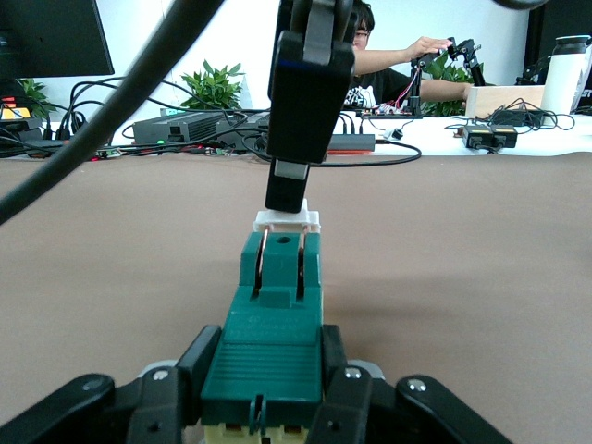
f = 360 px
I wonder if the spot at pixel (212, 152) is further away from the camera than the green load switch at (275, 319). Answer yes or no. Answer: yes
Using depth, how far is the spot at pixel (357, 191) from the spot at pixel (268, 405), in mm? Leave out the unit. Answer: 333
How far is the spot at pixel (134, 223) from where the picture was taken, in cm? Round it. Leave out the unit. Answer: 36
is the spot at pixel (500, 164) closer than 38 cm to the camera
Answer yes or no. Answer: no
